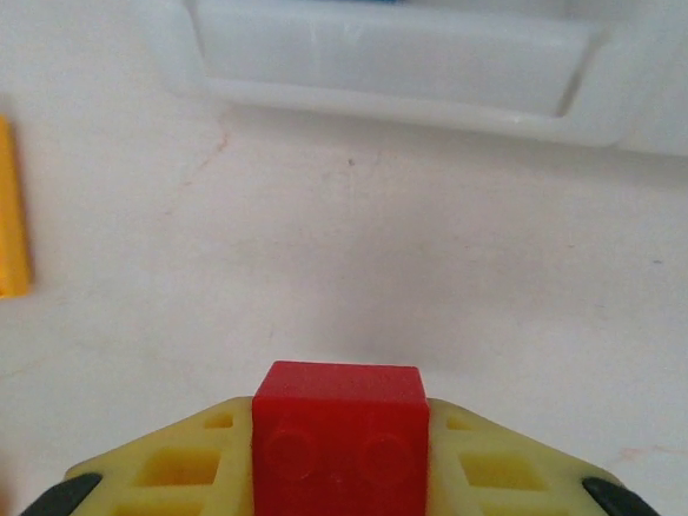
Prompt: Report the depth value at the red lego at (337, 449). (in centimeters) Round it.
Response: 8 cm

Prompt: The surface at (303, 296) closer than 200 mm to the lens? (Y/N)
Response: Y

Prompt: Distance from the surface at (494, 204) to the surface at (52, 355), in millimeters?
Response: 165 mm

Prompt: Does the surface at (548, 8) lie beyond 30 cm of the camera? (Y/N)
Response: N

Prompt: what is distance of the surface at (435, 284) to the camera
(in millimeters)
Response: 149 mm

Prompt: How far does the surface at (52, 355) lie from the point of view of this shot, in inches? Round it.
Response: 7 in

